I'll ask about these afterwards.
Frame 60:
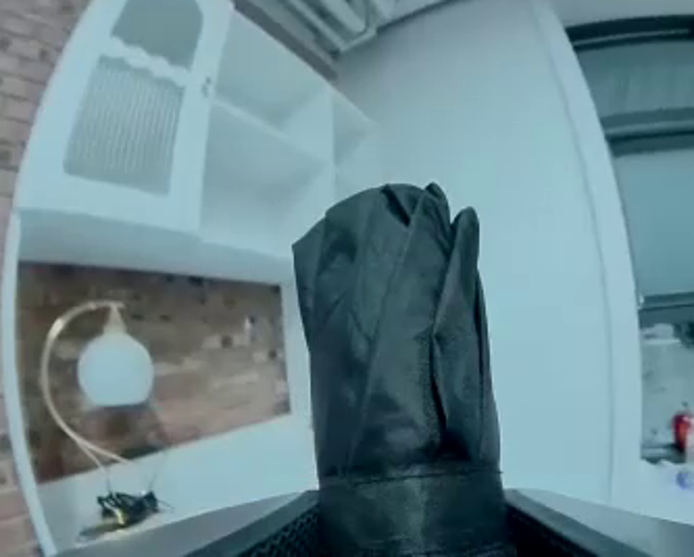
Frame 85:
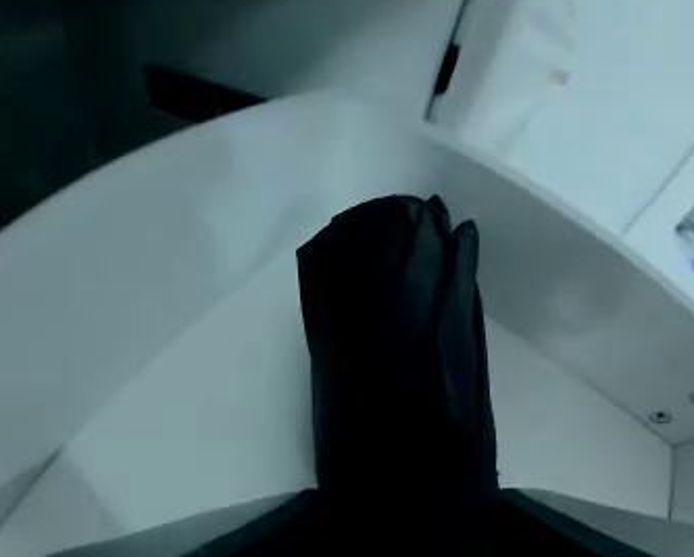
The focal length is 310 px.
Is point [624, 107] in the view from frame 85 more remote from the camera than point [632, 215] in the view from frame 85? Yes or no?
No

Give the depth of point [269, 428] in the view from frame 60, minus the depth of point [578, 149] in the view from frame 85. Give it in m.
0.191

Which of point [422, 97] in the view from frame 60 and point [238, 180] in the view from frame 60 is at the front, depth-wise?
point [238, 180] in the view from frame 60

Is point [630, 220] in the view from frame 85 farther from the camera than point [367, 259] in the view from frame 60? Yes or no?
Yes

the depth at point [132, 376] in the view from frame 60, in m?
0.481

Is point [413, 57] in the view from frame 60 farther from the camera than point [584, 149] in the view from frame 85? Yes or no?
Yes

